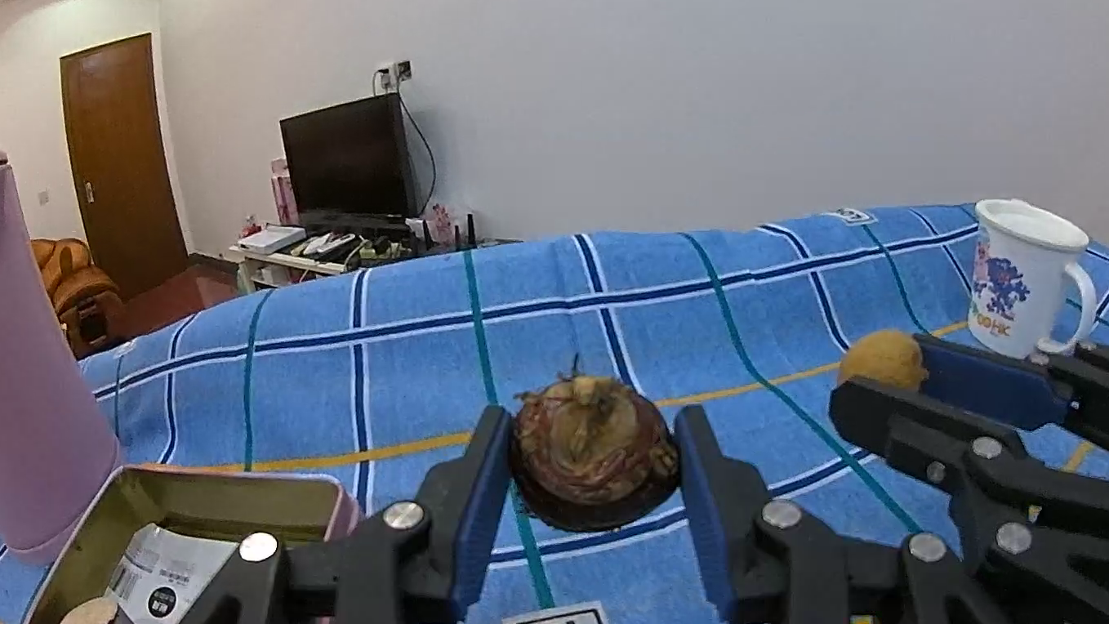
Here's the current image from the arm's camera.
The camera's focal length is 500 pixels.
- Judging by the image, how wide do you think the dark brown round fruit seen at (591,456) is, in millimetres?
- approximately 36 millimetres
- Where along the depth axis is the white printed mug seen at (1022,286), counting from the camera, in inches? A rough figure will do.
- approximately 10 inches
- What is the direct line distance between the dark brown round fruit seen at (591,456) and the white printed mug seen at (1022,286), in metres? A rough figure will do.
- approximately 0.33 metres
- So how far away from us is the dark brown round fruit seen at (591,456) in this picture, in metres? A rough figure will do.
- approximately 0.10 metres
